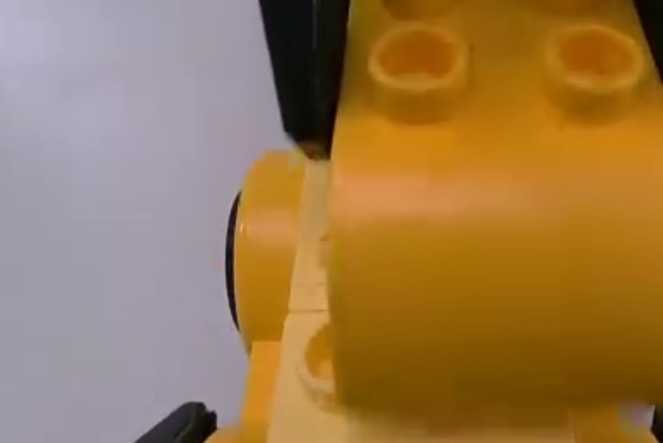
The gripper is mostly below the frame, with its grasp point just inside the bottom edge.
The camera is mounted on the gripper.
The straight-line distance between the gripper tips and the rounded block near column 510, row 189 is 5.1 centimetres.
